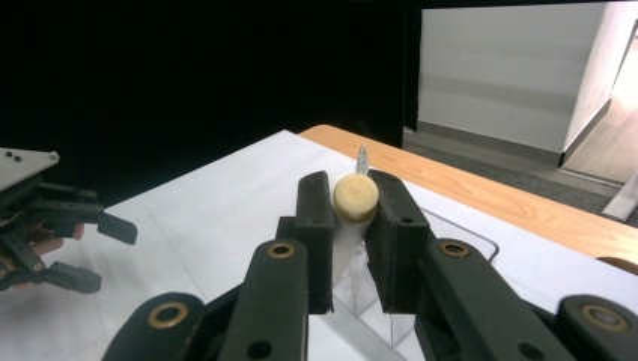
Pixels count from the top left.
the surface at (209, 21)/the surface at (288, 107) closer to camera	the surface at (209, 21)
depth reading for the surface at (249, 179)	529 millimetres
greater camera distance (the surface at (252, 50), the surface at (452, 151))	the surface at (452, 151)
closer one (the surface at (118, 139), the surface at (217, 239))	the surface at (217, 239)
